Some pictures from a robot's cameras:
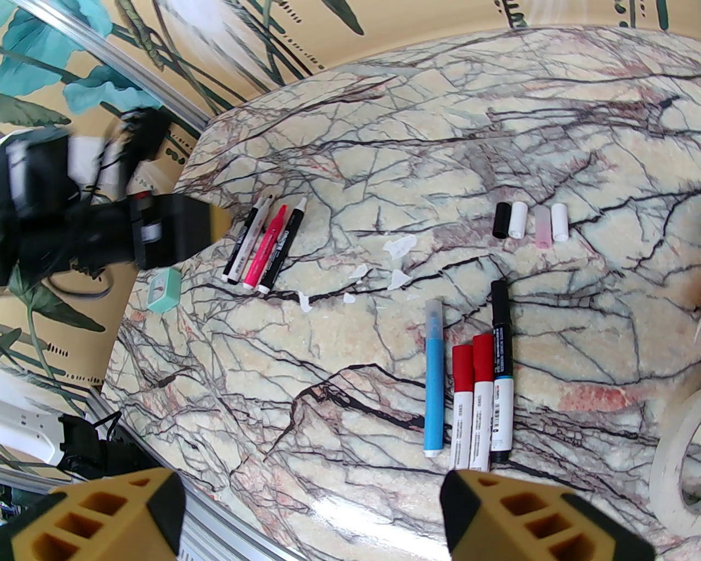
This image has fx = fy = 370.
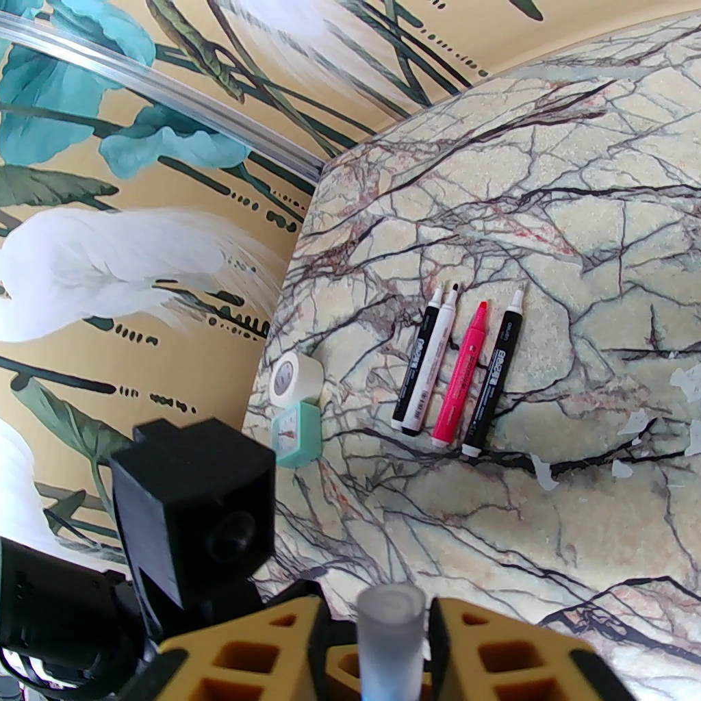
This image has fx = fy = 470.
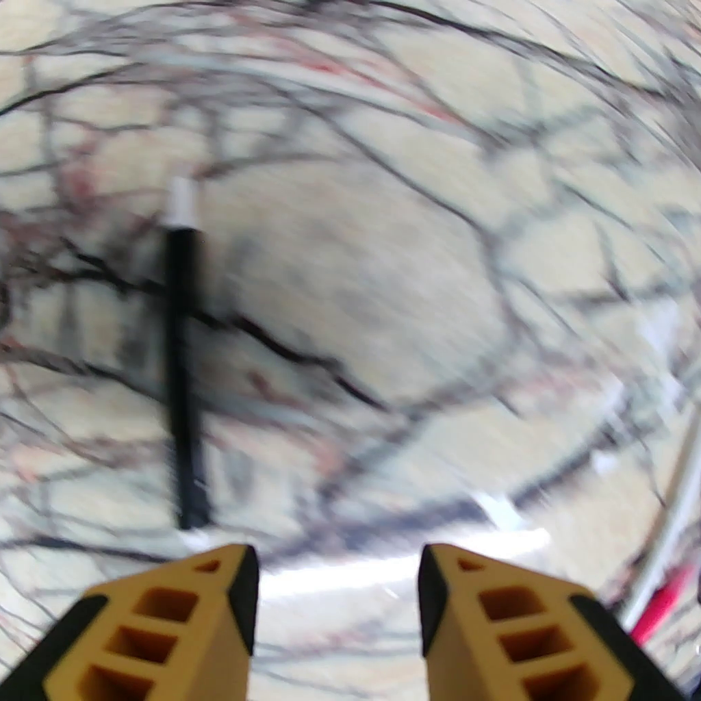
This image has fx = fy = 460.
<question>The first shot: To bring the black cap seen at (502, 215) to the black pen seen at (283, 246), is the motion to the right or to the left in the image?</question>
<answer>Left.</answer>
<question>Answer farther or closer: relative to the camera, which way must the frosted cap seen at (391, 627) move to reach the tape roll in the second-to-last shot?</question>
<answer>Farther.</answer>
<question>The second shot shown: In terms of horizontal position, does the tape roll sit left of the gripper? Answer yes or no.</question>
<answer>Yes.</answer>
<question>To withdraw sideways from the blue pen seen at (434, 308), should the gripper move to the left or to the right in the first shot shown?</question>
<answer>Left.</answer>
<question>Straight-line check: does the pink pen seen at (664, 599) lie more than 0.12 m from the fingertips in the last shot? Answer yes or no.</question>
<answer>Yes.</answer>
